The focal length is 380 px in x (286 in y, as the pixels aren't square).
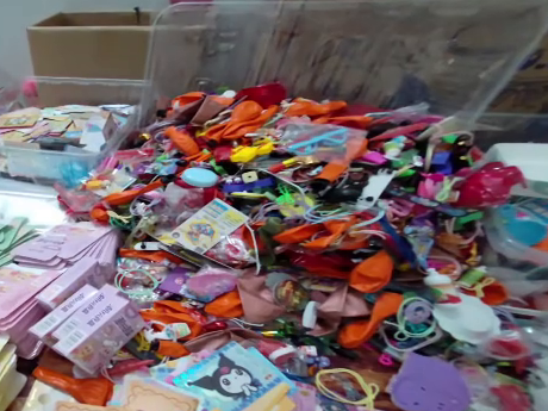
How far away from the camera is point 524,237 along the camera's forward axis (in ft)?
1.956

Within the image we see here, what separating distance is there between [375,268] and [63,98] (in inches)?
31.56

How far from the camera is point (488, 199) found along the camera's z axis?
0.536m

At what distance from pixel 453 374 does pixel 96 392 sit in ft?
1.180

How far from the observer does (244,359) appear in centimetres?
39.3

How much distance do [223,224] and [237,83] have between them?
42.0 centimetres

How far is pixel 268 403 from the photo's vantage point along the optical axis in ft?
1.202

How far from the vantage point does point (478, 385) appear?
0.487 m

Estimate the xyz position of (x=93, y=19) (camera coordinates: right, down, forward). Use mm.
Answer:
(-418, -623, 944)

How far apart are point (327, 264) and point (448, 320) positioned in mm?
132

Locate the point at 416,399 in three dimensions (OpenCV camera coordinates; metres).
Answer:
(0.131, 0.255, 0.450)

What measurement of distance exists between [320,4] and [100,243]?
0.567 m

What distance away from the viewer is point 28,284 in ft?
1.127

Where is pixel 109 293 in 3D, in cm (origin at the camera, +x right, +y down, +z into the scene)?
(-14.9, 11.4, 35.0)

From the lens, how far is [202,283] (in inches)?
17.89

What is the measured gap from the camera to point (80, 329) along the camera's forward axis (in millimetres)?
305

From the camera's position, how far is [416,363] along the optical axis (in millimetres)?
487
